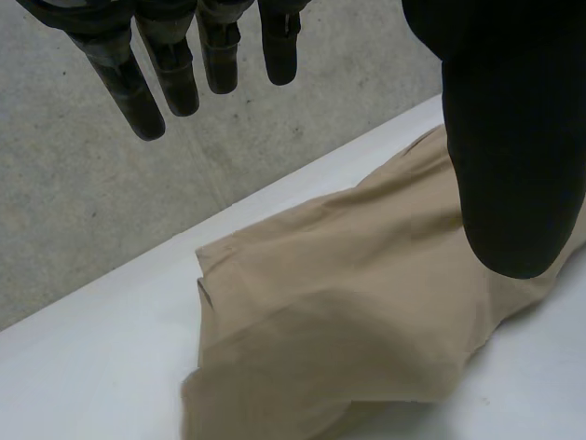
> Give me the direct distance from pixel [83, 182] to pixel [159, 91]. Use mm. Tell me briefly.
Roughly 201 mm in a straight line.
> Give me the range from the camera to pixel [104, 89]. Use mm. Tell me briefly.
Roughly 601 mm from the viewpoint.
> What distance separates pixel [389, 81] from the camera, in mm? Tell me briefly.
872 mm or so.
> What is the Euclidean distance between pixel [205, 158] and pixel [85, 305], in mm? Tell me briefly.
roughly 321 mm
> Say how much deeper pixel [205, 158] sits than pixel [85, 305]. Use mm. Tell me briefly.
Roughly 128 mm farther from the camera.
> Is it more than 400 mm from the camera to pixel [159, 91]?
yes
> Where along the depth axis is pixel [236, 128], counting from the camera, in mm? Tell me briefly.
Close to 712 mm.
> I need the actual distance from pixel [236, 128] to pixel [389, 81], not the on-screen one. Use mm. Tell me briefly.
Approximately 407 mm.
